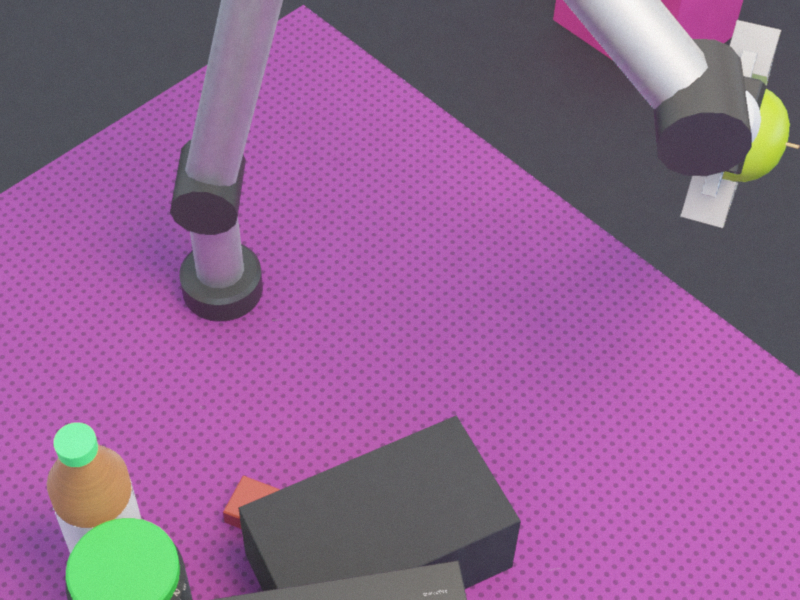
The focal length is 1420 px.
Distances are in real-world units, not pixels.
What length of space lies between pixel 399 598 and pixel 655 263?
1.567m

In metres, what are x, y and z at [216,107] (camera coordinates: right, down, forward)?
(-0.146, -0.153, 1.128)

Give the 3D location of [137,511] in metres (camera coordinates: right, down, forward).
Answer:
(-0.209, 0.169, 1.128)

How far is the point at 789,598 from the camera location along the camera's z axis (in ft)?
3.883

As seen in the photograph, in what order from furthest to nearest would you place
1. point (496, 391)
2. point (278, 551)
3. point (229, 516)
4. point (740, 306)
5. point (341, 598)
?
point (740, 306)
point (496, 391)
point (229, 516)
point (278, 551)
point (341, 598)

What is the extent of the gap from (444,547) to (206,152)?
37.6cm

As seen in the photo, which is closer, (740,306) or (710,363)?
(710,363)

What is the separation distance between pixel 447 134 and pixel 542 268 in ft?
0.649

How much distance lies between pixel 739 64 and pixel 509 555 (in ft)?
1.544

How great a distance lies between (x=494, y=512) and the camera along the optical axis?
3.706ft

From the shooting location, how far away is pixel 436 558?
1.105 m

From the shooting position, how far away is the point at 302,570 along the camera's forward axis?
3.599 feet

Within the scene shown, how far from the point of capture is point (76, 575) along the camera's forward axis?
40.99 inches

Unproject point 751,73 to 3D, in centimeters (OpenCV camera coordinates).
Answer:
(25.7, -16.5, 103.4)

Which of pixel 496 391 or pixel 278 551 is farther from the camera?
pixel 496 391

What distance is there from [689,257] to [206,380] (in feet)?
4.448

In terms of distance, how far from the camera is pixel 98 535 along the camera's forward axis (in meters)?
1.061

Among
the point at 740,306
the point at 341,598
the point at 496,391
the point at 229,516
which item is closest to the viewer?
the point at 341,598

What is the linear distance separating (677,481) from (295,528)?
35.2 cm

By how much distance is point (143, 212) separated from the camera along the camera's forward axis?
1418 mm

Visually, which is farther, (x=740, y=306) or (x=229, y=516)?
(x=740, y=306)

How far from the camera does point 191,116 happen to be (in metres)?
1.496

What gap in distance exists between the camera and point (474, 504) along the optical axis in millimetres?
1134
